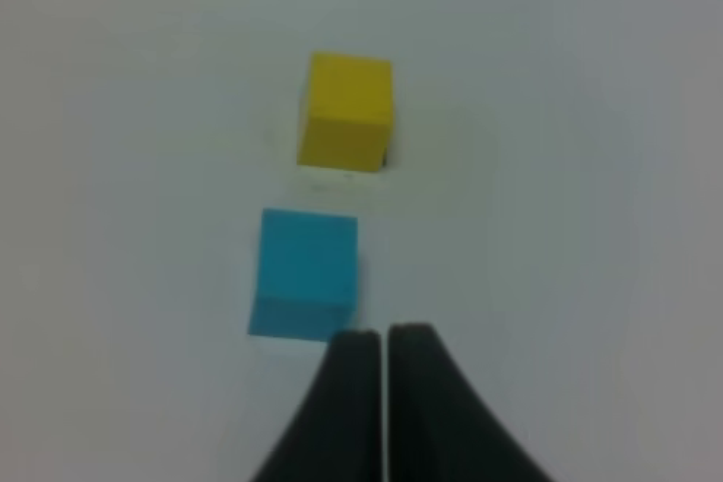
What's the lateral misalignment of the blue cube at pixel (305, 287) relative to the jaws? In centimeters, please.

Left 1.2 cm.

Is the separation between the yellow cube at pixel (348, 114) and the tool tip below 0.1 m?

No.

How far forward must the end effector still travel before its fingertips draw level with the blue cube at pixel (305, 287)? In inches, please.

Approx. 8.1 in.

